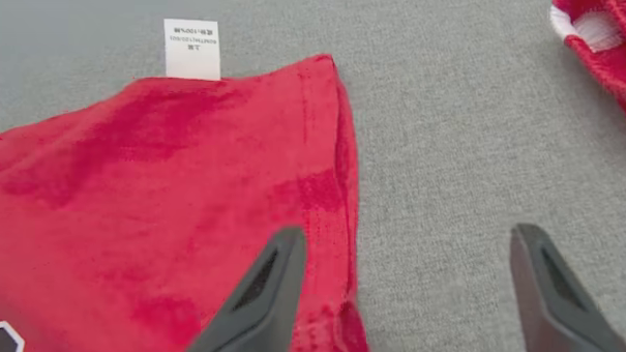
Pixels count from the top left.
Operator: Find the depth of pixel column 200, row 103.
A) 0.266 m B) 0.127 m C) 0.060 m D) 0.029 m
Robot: A) 0.266 m
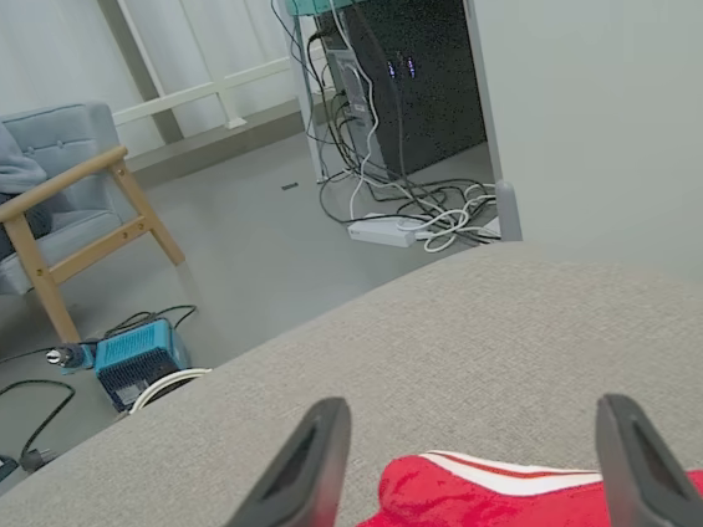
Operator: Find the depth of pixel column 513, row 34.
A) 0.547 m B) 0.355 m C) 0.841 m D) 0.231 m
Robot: C) 0.841 m
